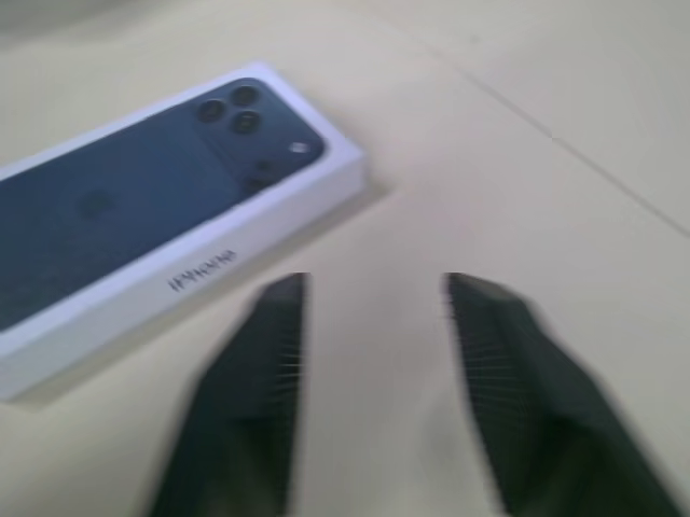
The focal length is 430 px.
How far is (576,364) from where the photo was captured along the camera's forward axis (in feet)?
0.217

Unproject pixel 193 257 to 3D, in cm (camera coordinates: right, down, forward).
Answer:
(-5.8, 0.0, 16.8)

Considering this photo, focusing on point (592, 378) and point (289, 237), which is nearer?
point (592, 378)

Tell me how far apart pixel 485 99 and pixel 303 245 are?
5.99 inches

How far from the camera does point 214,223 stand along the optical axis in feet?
0.565

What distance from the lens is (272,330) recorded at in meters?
0.072

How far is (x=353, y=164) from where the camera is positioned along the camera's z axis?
7.64 inches

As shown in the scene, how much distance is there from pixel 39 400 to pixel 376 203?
16.4cm

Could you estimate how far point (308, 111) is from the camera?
21.0 cm

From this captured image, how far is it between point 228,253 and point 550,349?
14.0 cm

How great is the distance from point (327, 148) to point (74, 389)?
14.4 cm

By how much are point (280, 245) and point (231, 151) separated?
48 millimetres

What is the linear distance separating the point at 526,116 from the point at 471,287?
20.1cm

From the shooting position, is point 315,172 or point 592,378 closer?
point 592,378

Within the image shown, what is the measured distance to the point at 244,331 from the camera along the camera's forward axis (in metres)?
0.072

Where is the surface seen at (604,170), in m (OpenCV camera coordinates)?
(0.140, -0.046, 0.223)

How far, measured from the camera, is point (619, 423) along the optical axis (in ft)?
0.204

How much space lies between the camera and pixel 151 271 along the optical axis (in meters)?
0.160

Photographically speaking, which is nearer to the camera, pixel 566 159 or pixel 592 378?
pixel 592 378

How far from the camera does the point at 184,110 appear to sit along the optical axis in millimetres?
210

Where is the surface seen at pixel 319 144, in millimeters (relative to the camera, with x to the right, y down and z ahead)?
(-9, -53, 197)
